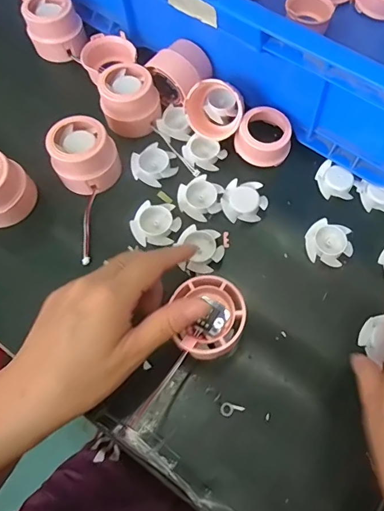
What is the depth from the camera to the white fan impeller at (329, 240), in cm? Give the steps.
Edges: (326, 218), (326, 265)
Actual span parallel to the image plane: about 4.0 cm
Span in the image = 265 - 218 = 47 px
Focal length: about 420 px
Depth = focal length * actual span / span in the image = 420 * 4.0 / 47 = 35.7 cm
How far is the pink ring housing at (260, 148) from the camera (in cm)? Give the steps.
Edges: (262, 106), (262, 167)
Actual span parallel to the image plane: about 5.7 cm
Span in the image = 167 - 106 = 61 px
Depth = focal length * actual span / span in the image = 420 * 5.7 / 61 = 39.2 cm
